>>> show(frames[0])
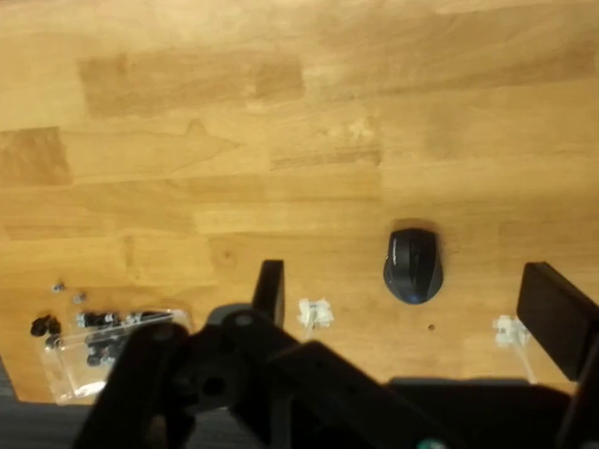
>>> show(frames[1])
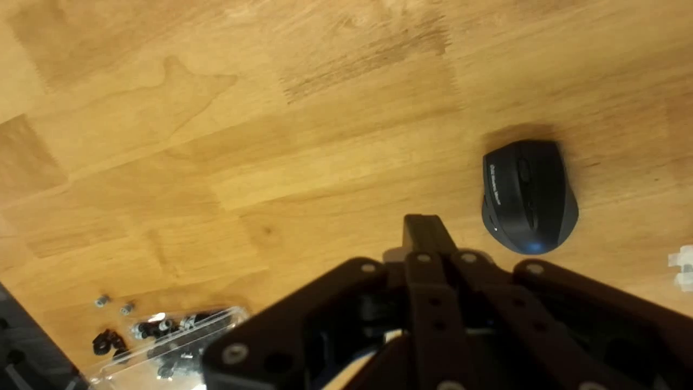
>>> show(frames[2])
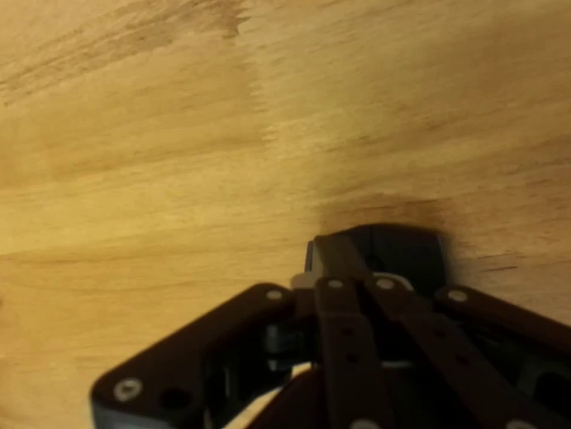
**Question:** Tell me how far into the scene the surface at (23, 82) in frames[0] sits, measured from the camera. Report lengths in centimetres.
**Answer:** Maybe 58.1cm.

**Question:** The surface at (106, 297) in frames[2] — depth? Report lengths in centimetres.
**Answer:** Looks like 24.6cm.

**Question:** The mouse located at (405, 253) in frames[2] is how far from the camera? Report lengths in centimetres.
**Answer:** It's 17.8cm away.

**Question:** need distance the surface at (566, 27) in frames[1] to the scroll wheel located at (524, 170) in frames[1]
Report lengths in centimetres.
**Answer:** Around 9.9cm.

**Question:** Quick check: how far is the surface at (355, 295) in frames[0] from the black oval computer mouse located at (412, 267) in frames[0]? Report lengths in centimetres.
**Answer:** That's roughly 9.8cm.

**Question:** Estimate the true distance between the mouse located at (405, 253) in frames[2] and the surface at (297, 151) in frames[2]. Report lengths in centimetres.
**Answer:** Around 6.1cm, point to point.

